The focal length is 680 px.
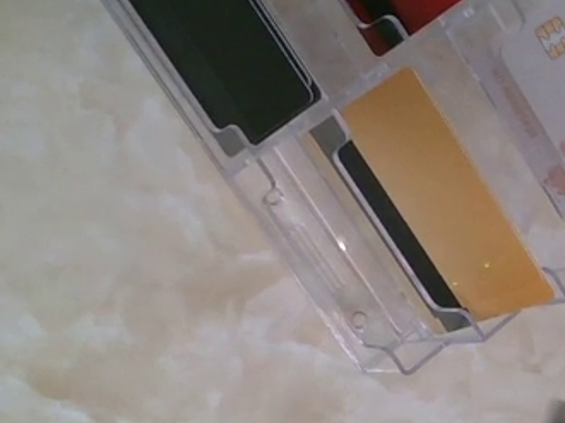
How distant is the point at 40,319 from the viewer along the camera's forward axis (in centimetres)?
24.4

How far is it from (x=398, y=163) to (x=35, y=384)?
14.7 centimetres

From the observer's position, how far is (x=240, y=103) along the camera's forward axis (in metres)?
0.248

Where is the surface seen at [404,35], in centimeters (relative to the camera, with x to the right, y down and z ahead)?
(4.1, -5.9, 22.4)

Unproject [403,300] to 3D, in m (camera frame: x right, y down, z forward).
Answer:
(0.052, 0.038, 0.282)

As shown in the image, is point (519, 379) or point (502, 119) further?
point (519, 379)

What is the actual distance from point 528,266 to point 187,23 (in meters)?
0.144

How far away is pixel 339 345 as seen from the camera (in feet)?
0.894

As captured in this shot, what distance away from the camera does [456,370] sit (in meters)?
0.286

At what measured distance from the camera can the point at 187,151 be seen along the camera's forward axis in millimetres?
263

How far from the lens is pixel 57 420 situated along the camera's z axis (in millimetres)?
242

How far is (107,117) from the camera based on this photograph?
0.842 ft

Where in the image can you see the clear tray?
(333,324)

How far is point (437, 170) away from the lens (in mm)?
222

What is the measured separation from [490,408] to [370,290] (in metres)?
0.078

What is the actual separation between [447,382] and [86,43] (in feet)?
0.652

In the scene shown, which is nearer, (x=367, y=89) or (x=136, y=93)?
(x=367, y=89)
